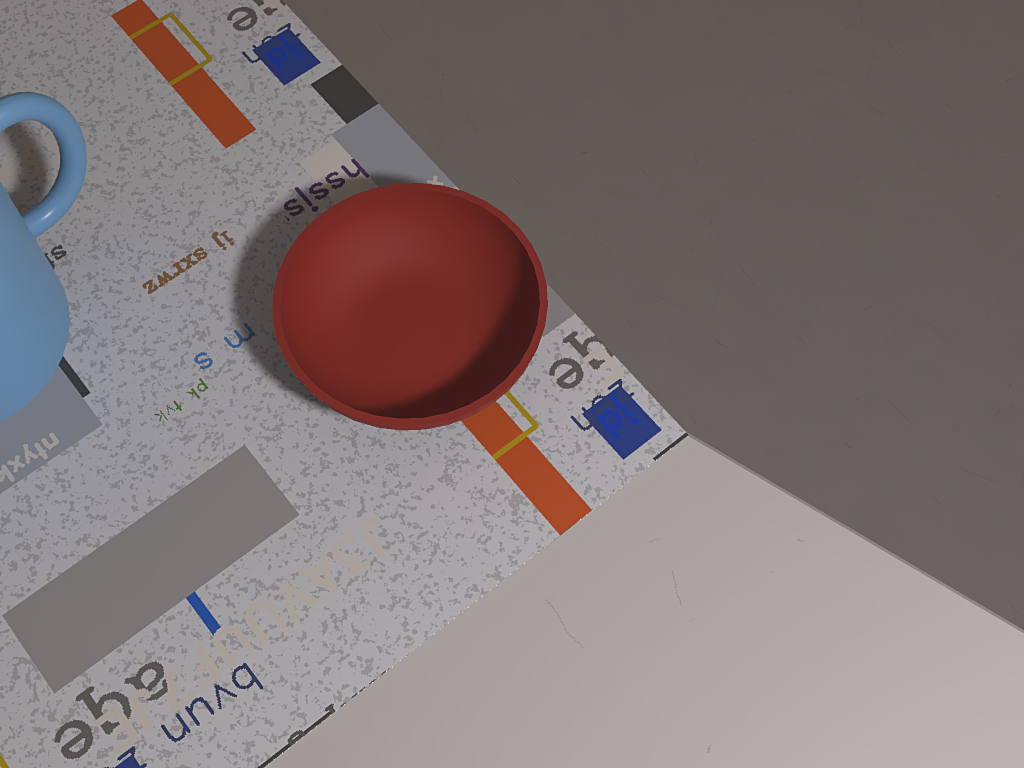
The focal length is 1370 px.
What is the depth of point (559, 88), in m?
1.725
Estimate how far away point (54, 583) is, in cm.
49.3
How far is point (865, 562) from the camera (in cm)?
49.9
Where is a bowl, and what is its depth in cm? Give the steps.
Position in the image: (410, 306)
Edge pixels: (317, 398), (503, 213)
Size in the image = sqrt((503 - 317)^2 + (398 - 213)^2) = 262 px
Actual size: about 10.2 cm
Depth = focal length * actual size / size in the image = 1370 * 10.2 / 262 = 53.3 cm
